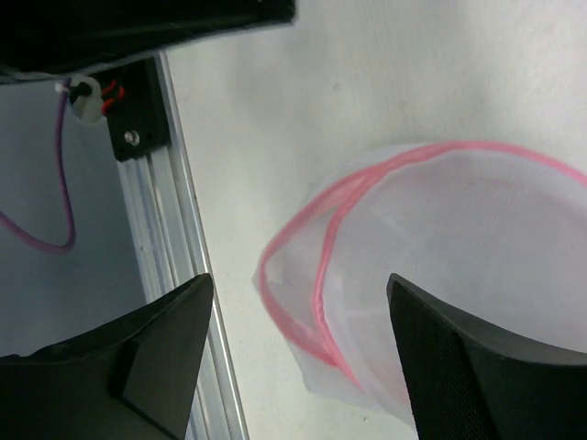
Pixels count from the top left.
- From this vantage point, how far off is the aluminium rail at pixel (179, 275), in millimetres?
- That's 331 millimetres.
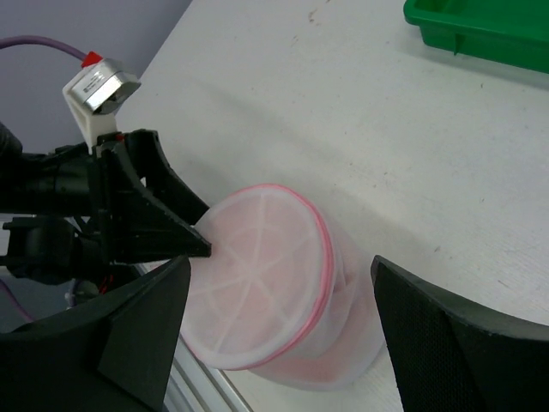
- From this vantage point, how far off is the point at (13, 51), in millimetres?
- That's 559 millimetres.
